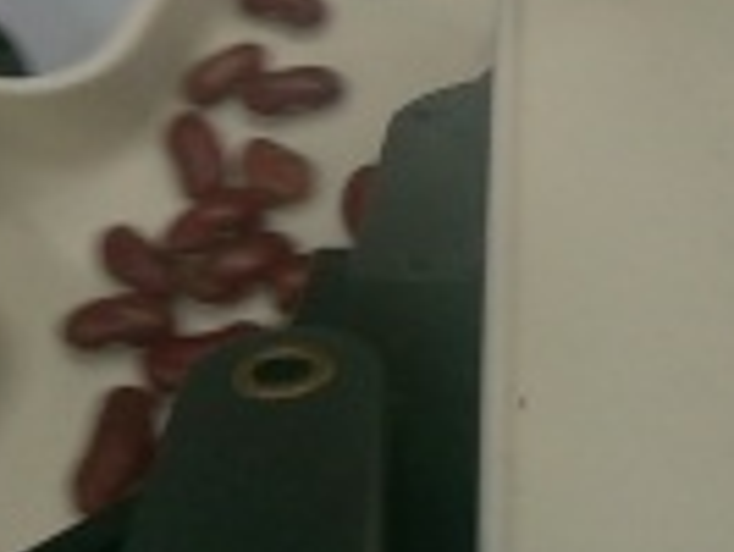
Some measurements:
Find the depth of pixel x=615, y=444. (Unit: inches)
It's about 2.8 in away.
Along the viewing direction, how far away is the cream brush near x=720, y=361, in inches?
Its depth is about 2.9 in.
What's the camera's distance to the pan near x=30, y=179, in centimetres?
Around 18.8 cm.
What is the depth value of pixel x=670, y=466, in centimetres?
It's roughly 7.0 cm from the lens.
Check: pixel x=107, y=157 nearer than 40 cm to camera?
yes
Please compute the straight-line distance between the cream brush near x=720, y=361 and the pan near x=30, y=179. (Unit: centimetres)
~13.7 cm
